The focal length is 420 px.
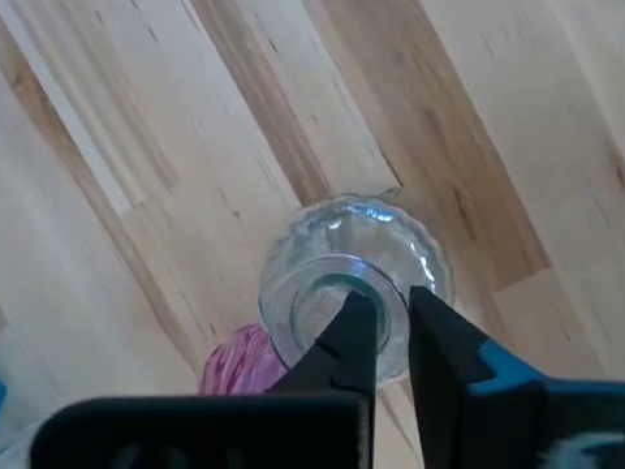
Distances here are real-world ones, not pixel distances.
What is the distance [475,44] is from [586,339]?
140 mm

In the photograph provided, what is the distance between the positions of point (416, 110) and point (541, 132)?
54 mm

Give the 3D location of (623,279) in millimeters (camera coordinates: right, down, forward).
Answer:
(136, 20, 173)

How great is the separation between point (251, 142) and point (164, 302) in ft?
0.315

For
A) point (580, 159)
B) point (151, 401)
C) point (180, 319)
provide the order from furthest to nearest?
point (180, 319) → point (580, 159) → point (151, 401)

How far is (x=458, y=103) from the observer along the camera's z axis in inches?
6.98

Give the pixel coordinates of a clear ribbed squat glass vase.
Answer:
(314,254)

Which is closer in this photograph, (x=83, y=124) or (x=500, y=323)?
(x=500, y=323)

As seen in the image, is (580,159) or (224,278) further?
(224,278)

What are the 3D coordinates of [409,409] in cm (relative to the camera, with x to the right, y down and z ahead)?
(4.8, 8.7, 20.6)

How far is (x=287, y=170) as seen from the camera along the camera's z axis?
0.656 feet

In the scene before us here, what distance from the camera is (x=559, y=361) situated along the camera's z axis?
185 millimetres

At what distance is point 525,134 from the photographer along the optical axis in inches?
6.81

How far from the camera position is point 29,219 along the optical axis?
0.779ft

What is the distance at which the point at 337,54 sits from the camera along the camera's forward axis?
0.609ft

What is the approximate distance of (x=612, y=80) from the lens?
0.162m

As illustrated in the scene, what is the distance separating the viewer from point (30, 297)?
246 millimetres

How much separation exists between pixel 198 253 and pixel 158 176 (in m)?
0.043
